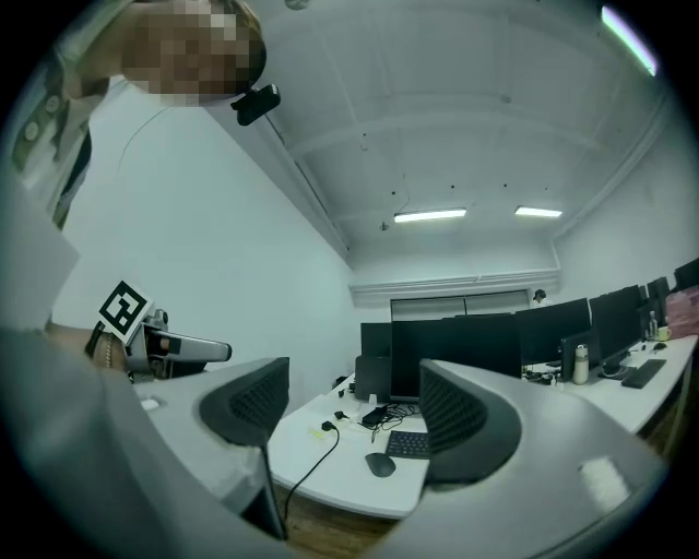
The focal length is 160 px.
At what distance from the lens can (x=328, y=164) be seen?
2.26 metres

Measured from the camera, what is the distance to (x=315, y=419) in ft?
1.86

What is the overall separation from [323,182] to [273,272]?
6.633 ft

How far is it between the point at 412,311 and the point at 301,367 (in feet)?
9.63

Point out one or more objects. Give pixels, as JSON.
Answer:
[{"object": "mouse", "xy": [380, 464]}]

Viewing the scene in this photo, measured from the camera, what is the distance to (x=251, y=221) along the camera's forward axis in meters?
1.20

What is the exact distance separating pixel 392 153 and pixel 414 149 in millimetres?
323

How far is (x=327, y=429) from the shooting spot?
1.510ft

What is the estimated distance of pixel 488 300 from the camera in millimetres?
3274

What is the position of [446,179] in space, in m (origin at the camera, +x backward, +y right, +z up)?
(-2.326, 1.648, 1.731)

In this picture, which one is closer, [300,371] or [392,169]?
[300,371]

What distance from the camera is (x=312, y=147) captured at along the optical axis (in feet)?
6.07

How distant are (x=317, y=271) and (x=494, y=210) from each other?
3.81 meters

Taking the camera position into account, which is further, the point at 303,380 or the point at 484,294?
the point at 484,294

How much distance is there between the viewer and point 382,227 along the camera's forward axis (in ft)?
9.71

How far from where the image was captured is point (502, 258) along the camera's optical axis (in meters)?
3.00

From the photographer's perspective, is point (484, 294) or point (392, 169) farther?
point (484, 294)

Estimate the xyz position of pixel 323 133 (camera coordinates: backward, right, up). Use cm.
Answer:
(-169.8, -33.0, 189.5)
